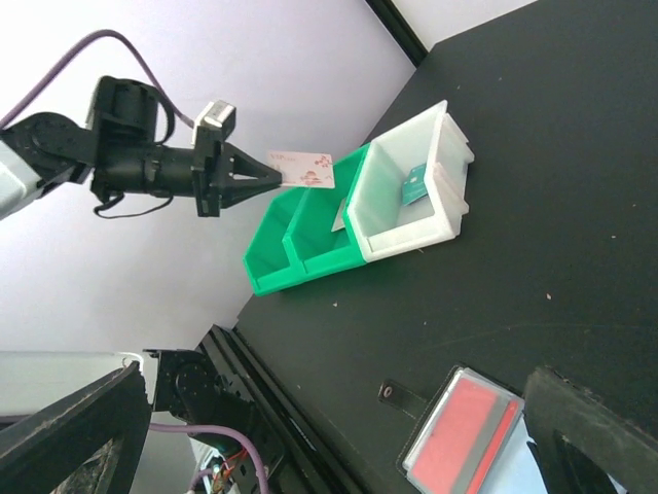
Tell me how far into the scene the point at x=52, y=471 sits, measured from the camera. 6.4 centimeters
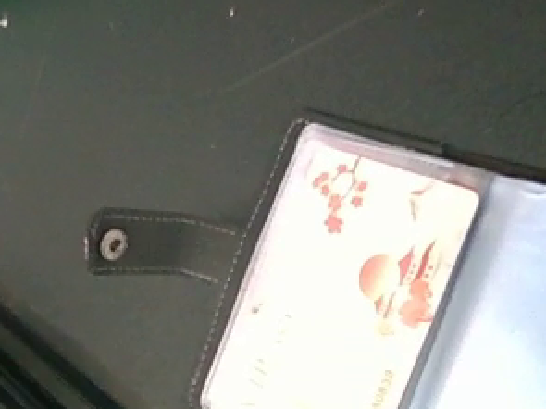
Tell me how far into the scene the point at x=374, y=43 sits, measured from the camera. 22.3 centimeters
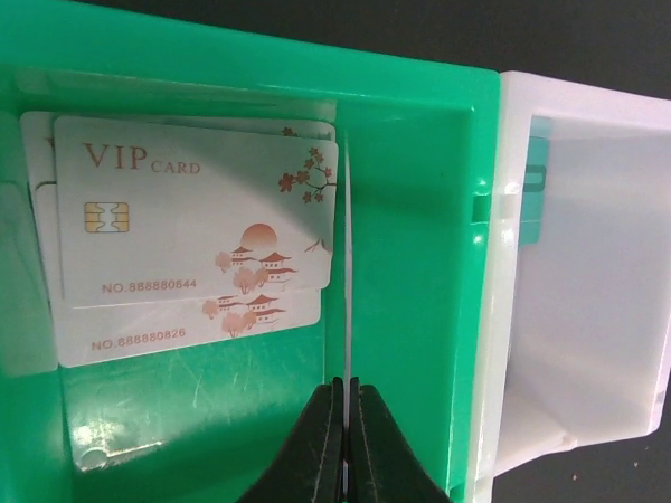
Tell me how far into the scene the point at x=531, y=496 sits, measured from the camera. 29.9 centimeters
